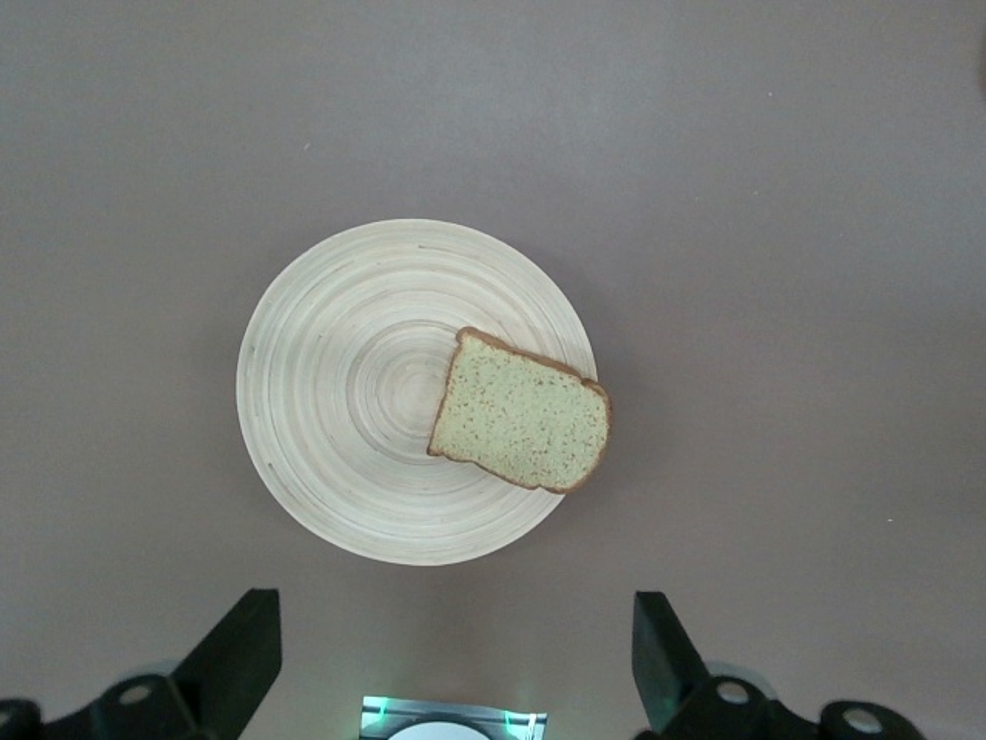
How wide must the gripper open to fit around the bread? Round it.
14 centimeters
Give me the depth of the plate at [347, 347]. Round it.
51 centimeters
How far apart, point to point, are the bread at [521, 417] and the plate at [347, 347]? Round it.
16 centimeters
